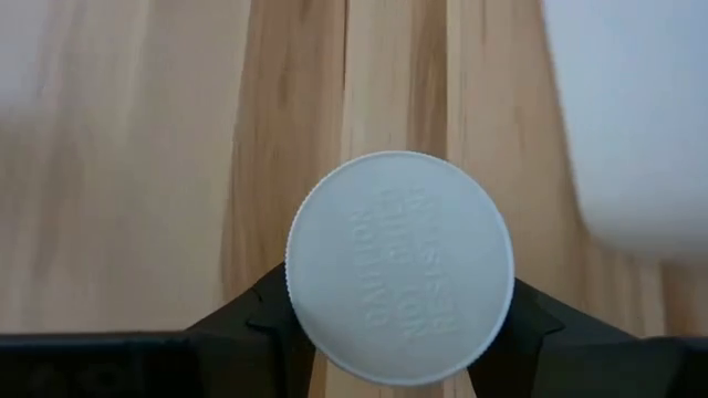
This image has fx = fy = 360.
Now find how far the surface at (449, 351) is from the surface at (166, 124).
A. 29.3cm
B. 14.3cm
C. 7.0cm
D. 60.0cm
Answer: B
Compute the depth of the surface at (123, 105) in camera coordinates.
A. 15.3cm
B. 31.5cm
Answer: A
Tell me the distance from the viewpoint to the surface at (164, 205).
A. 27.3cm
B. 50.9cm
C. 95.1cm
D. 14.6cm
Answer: D
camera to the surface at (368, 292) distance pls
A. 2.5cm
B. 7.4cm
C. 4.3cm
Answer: B
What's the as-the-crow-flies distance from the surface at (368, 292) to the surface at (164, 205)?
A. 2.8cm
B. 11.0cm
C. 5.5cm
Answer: B
